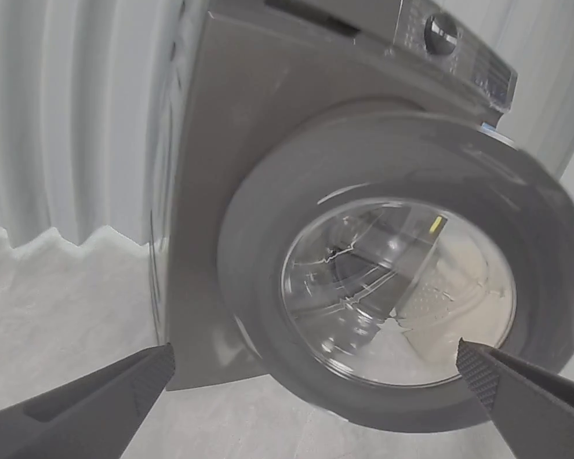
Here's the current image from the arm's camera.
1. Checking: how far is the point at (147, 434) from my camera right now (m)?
0.535m
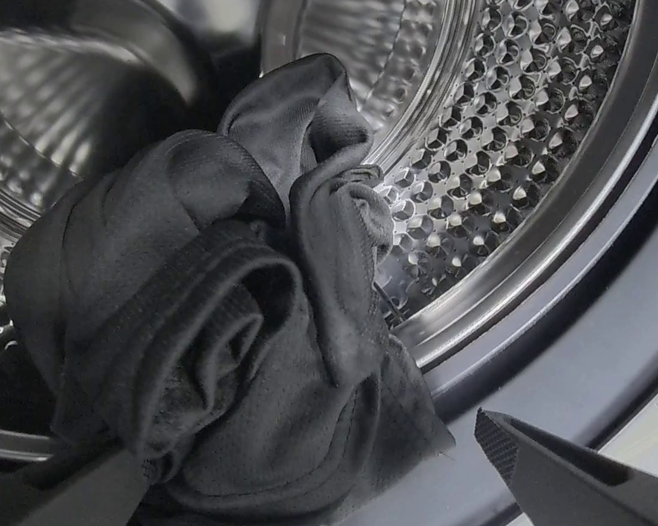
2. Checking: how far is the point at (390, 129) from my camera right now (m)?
0.343m
